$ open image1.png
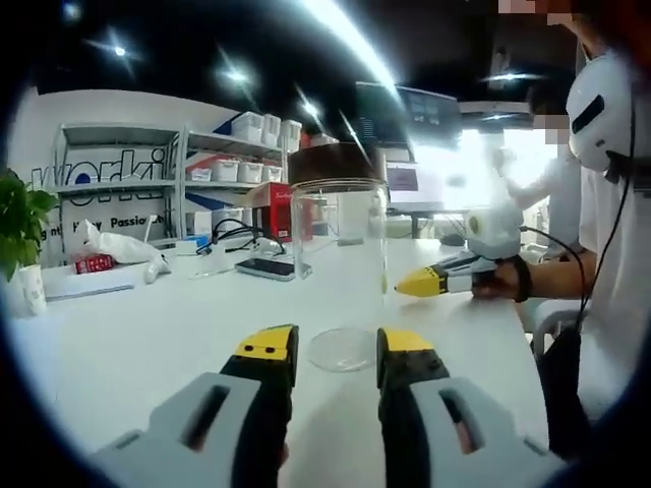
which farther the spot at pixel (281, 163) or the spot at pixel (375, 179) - The spot at pixel (281, 163).
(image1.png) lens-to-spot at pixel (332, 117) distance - 3.54 m.
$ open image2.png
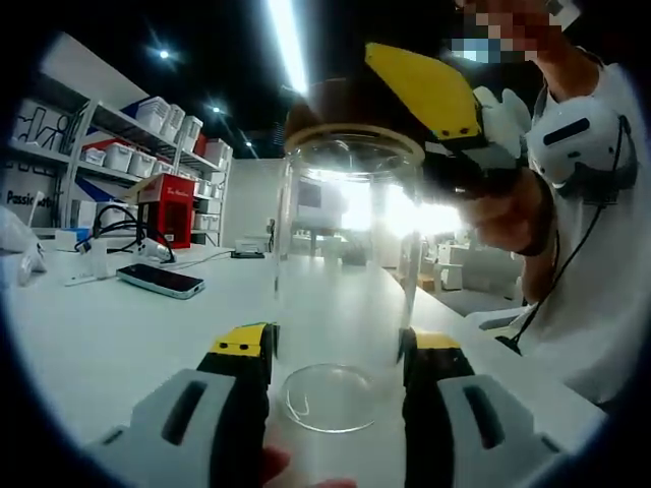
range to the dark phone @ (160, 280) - 0.25 m.
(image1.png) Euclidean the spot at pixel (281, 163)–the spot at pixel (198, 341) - 2.76 m.
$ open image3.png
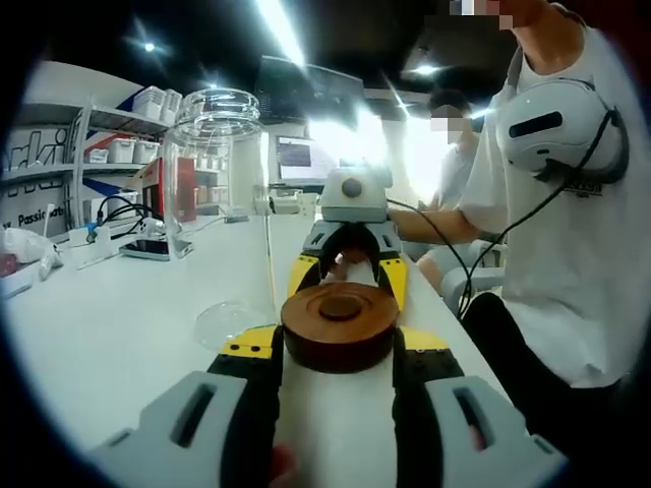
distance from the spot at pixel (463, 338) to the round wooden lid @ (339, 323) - 0.10 m.
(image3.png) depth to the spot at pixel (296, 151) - 0.96 m.
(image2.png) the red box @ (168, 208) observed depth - 0.58 m.
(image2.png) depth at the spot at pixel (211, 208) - 2.86 m.
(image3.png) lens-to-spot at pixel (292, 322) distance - 0.13 m.
